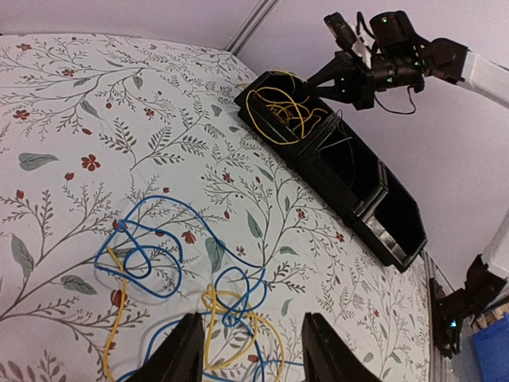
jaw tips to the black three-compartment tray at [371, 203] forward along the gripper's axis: 25.3cm.
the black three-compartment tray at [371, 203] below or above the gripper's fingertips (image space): Above.
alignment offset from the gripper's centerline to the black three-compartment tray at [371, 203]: Right: 16.8cm and down: 8.7cm.
